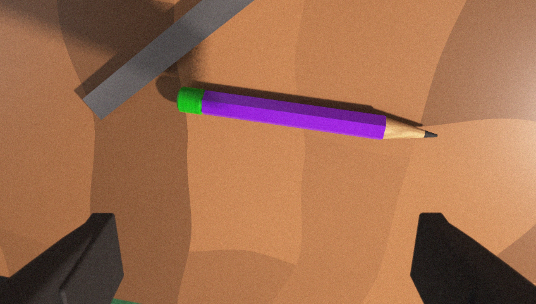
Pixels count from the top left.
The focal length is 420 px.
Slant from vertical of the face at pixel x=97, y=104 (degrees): 90 degrees
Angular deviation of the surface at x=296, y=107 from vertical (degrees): 30 degrees
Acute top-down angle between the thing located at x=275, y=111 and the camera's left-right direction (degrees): 6 degrees
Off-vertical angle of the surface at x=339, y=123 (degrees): 90 degrees
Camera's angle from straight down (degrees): 27 degrees
